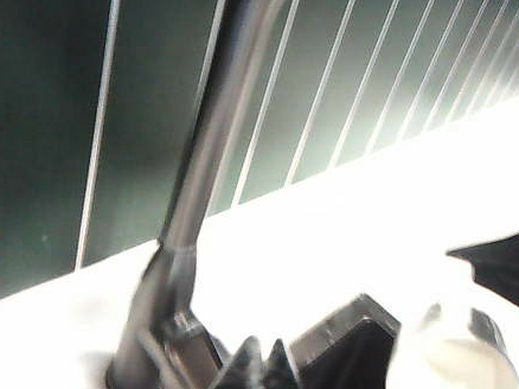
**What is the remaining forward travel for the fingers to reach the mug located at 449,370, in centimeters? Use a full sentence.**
The along-axis distance from the fingertips to the mug located at 449,370 works out to 18.3 cm.

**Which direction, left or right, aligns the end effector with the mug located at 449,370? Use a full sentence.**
To grasp the mug located at 449,370, the jaws have to slide right.

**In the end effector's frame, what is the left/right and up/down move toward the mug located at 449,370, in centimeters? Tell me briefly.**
It's 9.8 cm right and 23.5 cm down.

